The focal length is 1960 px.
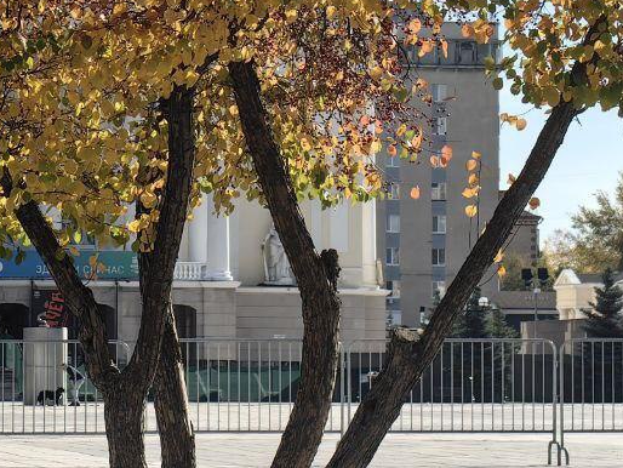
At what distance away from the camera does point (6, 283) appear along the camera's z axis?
73112 mm

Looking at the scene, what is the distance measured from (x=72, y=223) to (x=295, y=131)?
61.7 inches

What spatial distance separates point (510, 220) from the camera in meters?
9.98

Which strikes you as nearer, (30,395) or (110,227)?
(110,227)

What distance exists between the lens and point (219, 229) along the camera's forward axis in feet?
260

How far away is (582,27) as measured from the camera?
9.47 metres

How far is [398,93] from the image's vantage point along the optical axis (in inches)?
451

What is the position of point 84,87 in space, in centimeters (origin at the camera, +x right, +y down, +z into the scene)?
(-113, -73, 973)

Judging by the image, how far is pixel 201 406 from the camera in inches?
1157

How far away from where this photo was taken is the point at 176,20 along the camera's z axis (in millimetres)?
9308

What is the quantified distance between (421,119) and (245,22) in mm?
3148

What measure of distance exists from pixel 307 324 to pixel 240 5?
75.5 inches

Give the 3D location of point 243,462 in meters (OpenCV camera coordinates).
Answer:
(-0.90, 3.00, 25.75)

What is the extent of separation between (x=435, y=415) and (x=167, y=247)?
19.8m

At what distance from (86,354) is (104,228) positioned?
2.58ft

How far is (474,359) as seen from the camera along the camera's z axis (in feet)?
96.7

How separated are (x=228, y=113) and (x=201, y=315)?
6637 cm

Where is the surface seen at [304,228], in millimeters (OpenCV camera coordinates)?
(-35, -28, 10288)

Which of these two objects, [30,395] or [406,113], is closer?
[406,113]

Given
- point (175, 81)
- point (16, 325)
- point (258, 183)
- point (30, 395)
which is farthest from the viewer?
point (16, 325)

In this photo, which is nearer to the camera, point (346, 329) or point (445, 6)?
point (445, 6)

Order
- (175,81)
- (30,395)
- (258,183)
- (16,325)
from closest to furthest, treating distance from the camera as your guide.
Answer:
1. (175,81)
2. (258,183)
3. (30,395)
4. (16,325)

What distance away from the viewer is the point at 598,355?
2906 cm
